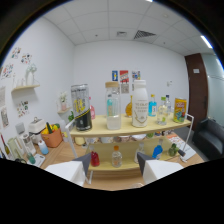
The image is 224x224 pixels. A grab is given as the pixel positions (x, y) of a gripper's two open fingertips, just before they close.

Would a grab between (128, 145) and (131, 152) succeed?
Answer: No

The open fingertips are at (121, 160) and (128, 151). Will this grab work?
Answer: No

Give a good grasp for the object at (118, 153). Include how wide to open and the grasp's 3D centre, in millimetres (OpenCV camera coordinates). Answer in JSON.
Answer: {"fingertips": [[108, 155], [124, 151]], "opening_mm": 59, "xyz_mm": [17, 148, 292]}

